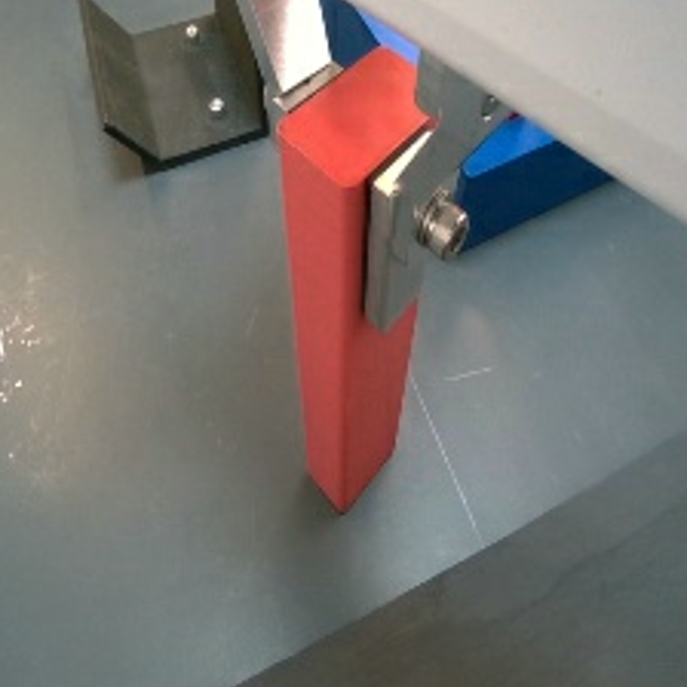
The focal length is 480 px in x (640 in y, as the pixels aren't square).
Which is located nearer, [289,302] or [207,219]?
[289,302]

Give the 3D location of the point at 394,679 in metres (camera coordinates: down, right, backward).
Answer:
(0.091, 0.018, -0.172)

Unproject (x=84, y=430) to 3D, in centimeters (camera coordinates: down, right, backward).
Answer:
(3.4, -13.5, -24.3)

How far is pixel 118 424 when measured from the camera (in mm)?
245

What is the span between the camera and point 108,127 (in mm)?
290

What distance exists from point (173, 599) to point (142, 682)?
1.05 inches

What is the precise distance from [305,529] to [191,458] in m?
0.06

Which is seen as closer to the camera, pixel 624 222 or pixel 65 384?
pixel 65 384

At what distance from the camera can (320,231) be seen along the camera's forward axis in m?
0.14

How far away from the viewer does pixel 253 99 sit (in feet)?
1.13

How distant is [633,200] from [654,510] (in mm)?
190

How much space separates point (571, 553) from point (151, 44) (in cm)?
38.7

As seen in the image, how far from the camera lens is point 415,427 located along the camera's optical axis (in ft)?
0.83

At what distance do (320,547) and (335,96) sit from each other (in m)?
0.15

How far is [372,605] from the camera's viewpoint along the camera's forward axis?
21.4 centimetres

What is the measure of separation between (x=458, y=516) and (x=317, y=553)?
7.0cm

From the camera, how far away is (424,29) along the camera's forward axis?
0.263 ft

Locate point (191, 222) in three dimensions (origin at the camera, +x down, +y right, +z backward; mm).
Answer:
(-59, -98, -306)

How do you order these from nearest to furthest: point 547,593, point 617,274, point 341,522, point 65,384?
point 547,593 → point 341,522 → point 65,384 → point 617,274

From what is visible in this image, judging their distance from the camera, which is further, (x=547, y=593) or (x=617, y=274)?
(x=617, y=274)

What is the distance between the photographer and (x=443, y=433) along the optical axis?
0.826ft

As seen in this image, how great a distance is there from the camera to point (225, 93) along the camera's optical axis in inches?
13.84

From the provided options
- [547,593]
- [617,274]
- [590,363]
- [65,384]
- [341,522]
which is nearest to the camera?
[547,593]
